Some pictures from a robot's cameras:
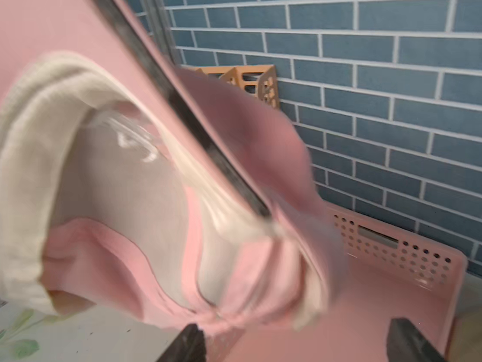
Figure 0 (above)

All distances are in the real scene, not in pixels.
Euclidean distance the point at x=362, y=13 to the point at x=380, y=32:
3.7 cm
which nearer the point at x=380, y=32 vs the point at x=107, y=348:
the point at x=380, y=32
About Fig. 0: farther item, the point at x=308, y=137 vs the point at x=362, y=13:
the point at x=308, y=137
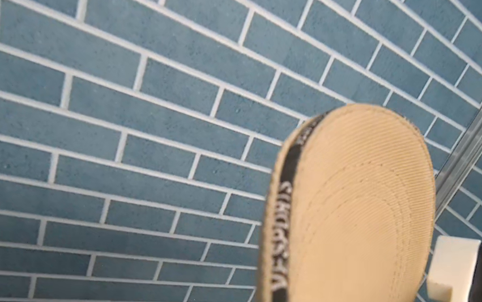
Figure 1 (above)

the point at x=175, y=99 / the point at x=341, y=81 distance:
22.1 cm
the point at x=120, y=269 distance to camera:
52.4 cm
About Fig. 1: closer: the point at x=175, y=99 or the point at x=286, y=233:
the point at x=286, y=233
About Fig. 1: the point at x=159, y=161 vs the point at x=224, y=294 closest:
the point at x=159, y=161
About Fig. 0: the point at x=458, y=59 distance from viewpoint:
32.8 cm
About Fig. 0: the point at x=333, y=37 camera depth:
44.9 cm
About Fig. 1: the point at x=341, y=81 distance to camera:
52.9 cm
